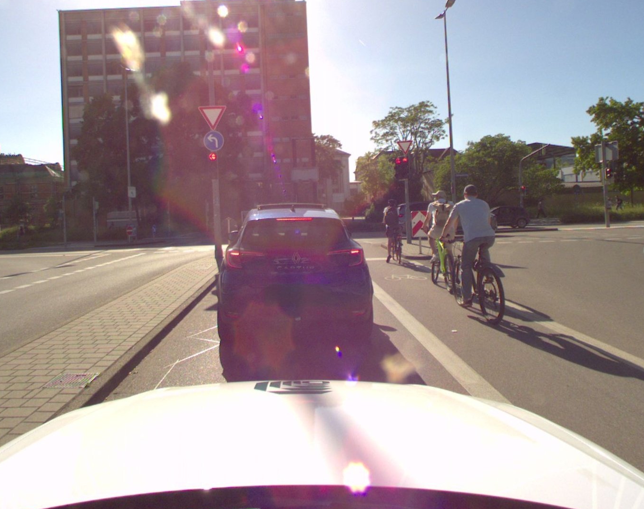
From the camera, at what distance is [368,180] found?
253 ft

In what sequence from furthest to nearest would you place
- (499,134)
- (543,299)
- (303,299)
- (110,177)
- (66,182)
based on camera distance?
(66,182) → (110,177) → (499,134) → (543,299) → (303,299)

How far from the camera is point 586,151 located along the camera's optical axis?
161ft

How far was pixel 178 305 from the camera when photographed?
681 cm

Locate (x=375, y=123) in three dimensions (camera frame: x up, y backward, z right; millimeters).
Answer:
(19074, -67118, 7652)

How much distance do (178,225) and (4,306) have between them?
4638cm

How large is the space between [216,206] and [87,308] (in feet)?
150

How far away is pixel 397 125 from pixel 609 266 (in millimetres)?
64854

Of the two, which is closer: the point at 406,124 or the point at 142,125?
the point at 142,125

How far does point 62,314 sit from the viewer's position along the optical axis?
271 inches

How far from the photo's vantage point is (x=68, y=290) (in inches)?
367

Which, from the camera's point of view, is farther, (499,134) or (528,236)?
(499,134)

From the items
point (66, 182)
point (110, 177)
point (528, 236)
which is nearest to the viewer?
point (528, 236)

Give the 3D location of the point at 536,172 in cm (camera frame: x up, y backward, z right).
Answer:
(811, -4671, 2086)

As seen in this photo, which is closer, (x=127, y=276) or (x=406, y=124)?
(x=127, y=276)

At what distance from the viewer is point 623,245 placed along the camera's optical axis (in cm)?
1511

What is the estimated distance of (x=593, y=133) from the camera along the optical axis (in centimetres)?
4903

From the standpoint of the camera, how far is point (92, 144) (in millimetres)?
47464

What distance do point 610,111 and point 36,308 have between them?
52618 millimetres

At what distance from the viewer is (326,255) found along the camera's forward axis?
5.06 m

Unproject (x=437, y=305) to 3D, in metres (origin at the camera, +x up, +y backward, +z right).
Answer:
(-0.74, -7.36, 1.72)

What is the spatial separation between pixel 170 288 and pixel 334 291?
4387 mm

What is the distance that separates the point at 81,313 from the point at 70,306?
1283mm
